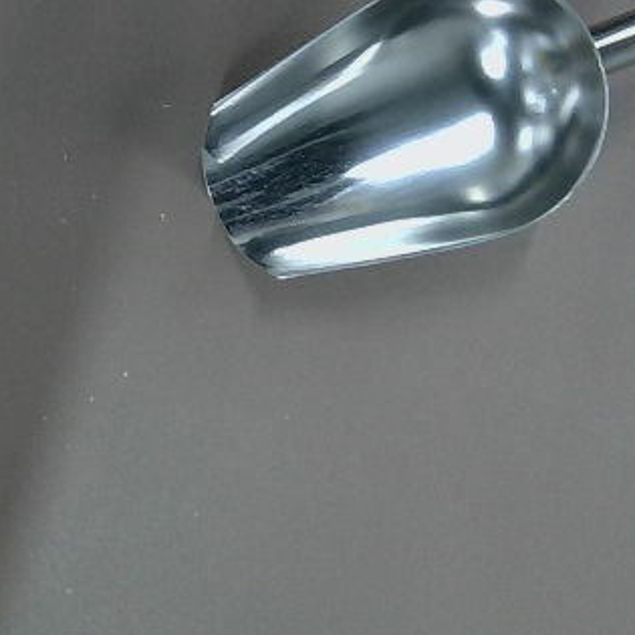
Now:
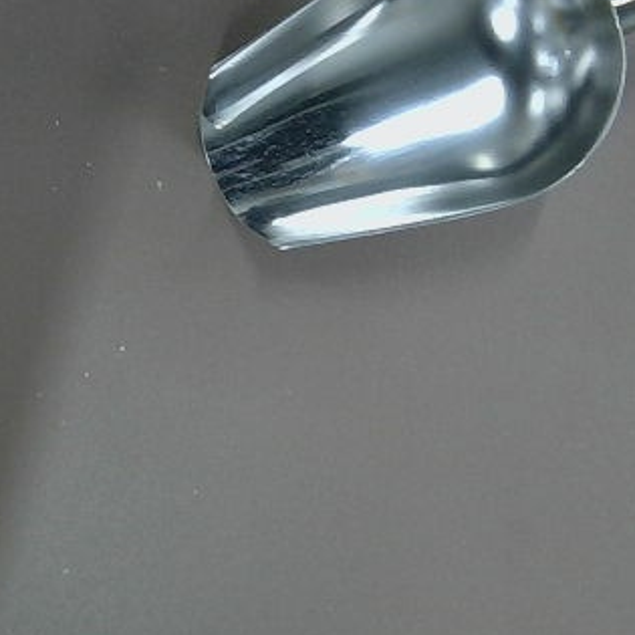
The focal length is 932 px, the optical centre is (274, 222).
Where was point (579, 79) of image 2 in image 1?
[565, 116]
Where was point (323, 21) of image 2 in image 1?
[321, 60]
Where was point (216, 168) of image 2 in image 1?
[217, 200]
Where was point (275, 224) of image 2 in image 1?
[274, 255]
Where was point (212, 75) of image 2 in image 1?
[214, 112]
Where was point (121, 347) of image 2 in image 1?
[125, 373]
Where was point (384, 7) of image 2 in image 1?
[380, 46]
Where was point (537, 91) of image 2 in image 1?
[525, 127]
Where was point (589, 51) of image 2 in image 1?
[574, 89]
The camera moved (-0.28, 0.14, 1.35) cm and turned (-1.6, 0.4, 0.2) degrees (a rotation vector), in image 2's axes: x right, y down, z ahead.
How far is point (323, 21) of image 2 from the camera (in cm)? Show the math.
In image 1: (321, 60)
Lens distortion: small
With the camera's turn undone = (321, 60) rotated by (1.6, -0.4, -0.2) degrees = (314, 33)
Parallax in y = 33 - 21 = 12 px
Pixels from centre = 33 - 222 = -189 px
Depth = (focal length * move down - pixels from centre * move ahead) / parallax = (932 * 0.14 - (-189) * 1.35) / 12 = (130.48 - (-255.15)) / 12 = 385.63 / 12 = 32.1 cm
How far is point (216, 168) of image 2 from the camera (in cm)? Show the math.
In image 1: (217, 200)
Lens distortion: small
With the camera's turn undone = (217, 200) rotated by (1.6, -0.4, -0.2) degrees = (210, 174)
Parallax in x = 210 - 216 = -6 px, too small to triangulate
Depth ~ 34.4 cm
